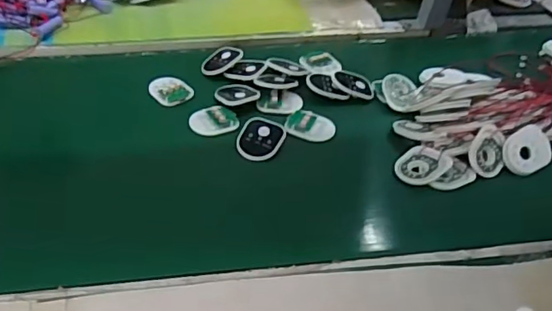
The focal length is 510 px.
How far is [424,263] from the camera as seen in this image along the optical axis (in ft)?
1.625

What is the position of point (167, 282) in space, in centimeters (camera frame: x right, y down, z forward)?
(-9.6, 11.2, 44.1)

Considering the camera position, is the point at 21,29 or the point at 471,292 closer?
the point at 471,292

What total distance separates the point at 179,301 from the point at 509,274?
300 millimetres

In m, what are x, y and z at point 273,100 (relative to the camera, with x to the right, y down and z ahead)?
(-0.006, -0.069, 0.666)

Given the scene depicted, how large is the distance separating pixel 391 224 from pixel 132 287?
0.310 metres

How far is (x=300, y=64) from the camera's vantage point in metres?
0.734

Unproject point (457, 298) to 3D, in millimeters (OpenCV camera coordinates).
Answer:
(157, 126, 475)

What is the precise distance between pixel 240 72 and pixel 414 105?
22.7 cm

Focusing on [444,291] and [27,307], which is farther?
[444,291]

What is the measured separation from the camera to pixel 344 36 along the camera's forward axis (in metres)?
0.818

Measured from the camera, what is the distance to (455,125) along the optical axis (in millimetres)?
643

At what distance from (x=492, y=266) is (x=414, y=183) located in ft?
0.397

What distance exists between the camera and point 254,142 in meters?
0.599

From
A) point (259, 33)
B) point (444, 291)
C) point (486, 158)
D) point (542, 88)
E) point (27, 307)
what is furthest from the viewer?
point (259, 33)

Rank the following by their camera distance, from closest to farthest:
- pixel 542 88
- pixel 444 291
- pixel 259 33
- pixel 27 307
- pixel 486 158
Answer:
1. pixel 27 307
2. pixel 444 291
3. pixel 486 158
4. pixel 542 88
5. pixel 259 33

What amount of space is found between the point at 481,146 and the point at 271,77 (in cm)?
26.5

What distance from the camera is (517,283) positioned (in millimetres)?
491

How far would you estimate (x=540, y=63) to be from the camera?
80.5 cm

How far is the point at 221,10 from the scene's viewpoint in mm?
807

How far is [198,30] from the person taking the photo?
0.774m

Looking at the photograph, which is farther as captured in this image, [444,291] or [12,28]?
[12,28]

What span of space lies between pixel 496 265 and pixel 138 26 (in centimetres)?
56.3
